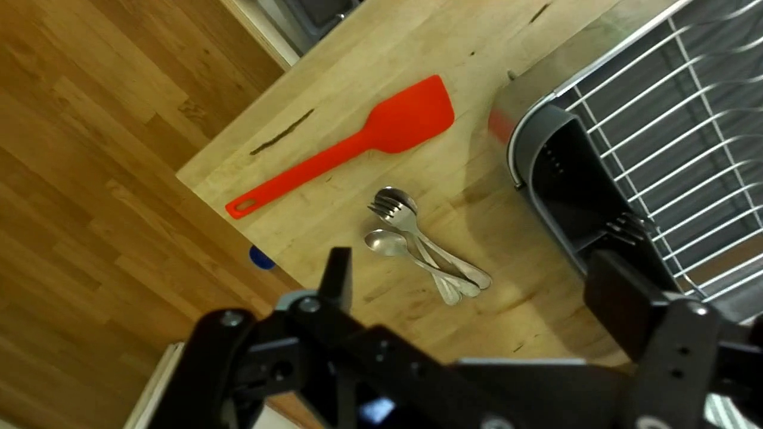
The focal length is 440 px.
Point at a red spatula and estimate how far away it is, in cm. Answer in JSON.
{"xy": [412, 117], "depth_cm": 42.5}
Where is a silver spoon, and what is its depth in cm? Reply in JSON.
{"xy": [465, 286], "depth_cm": 53.2}
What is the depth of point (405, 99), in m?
0.418
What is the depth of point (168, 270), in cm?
159.6
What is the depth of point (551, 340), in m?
0.586
